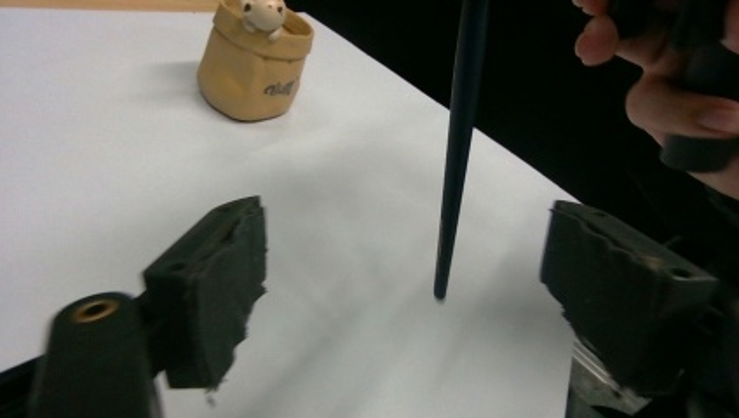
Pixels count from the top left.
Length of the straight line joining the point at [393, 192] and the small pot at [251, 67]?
15.2 centimeters
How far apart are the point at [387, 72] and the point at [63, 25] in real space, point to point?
36.5 centimeters
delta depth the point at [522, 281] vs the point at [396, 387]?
11.4 centimeters
